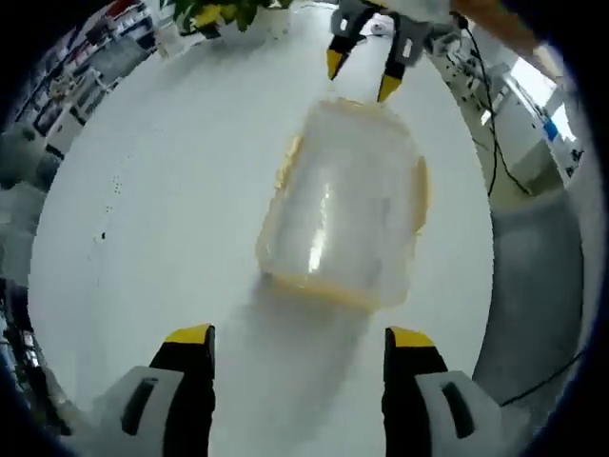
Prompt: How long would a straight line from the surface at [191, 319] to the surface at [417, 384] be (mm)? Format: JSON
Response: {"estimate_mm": 206}

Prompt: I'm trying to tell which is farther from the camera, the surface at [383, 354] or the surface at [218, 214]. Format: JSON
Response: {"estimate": "surface at [218, 214]"}

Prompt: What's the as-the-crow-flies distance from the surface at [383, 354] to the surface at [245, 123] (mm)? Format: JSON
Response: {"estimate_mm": 337}

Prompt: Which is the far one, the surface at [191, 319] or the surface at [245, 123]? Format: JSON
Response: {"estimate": "surface at [245, 123]"}

